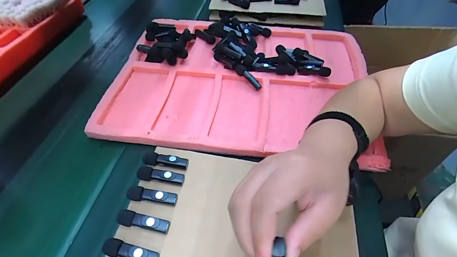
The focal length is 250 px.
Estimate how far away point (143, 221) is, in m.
0.305
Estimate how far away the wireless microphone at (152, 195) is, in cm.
33.2
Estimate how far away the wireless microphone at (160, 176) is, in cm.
35.0
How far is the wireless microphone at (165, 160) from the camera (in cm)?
36.7
